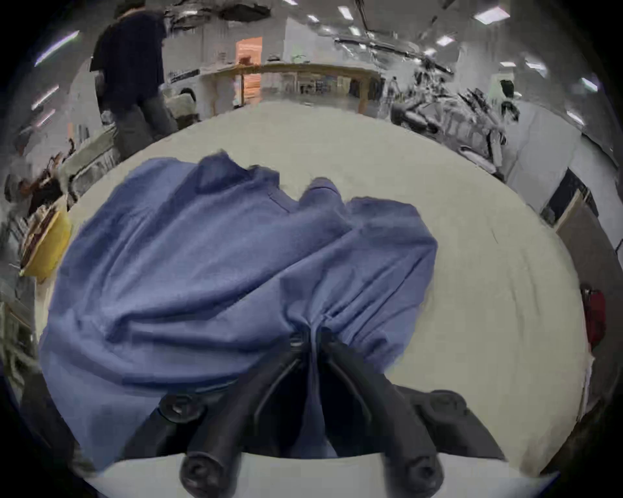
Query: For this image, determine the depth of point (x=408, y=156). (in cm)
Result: Around 34.7 centimeters.
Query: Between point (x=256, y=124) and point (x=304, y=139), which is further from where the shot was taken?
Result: I think point (x=256, y=124).
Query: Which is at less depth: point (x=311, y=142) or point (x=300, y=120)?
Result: That's point (x=311, y=142).
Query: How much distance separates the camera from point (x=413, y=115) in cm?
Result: It's roughly 232.1 centimeters from the lens.
